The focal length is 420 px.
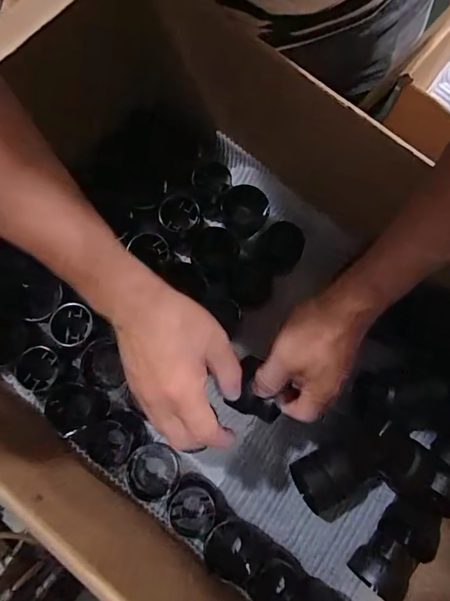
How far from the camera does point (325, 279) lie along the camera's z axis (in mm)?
471

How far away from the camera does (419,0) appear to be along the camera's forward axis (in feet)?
1.661

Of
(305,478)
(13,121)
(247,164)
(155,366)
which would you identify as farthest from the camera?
(247,164)

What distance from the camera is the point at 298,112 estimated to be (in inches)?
18.58

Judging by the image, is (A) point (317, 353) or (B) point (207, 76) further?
(B) point (207, 76)

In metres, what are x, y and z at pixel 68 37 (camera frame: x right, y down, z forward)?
(-0.160, -0.269, 0.427)

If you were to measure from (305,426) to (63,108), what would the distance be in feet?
1.445

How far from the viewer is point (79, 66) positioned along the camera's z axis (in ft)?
1.440

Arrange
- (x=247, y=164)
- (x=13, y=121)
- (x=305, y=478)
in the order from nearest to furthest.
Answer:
1. (x=13, y=121)
2. (x=305, y=478)
3. (x=247, y=164)

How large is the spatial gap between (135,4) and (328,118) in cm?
23.4

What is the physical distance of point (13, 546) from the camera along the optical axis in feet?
2.827

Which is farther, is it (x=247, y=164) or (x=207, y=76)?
(x=247, y=164)

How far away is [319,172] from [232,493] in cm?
37.1

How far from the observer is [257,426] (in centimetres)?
48.0

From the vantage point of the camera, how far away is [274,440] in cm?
48.0

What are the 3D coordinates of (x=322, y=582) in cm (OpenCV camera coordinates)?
(10.3, 29.8, 44.1)

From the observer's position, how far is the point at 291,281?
1.620 ft

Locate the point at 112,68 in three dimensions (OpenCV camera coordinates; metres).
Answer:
(-0.122, -0.251, 0.453)

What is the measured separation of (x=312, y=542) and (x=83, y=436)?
27.4cm

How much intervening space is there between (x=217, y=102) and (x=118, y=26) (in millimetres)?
126

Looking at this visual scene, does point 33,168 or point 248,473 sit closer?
point 33,168

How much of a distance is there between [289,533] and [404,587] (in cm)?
12.1

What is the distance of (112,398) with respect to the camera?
48.0cm
